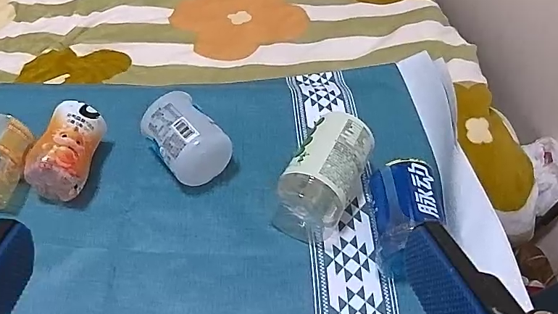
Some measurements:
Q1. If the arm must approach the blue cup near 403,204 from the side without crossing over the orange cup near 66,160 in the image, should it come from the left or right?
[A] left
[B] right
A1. [B]

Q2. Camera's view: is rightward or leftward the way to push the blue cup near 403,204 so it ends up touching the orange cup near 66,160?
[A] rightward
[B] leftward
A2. [B]

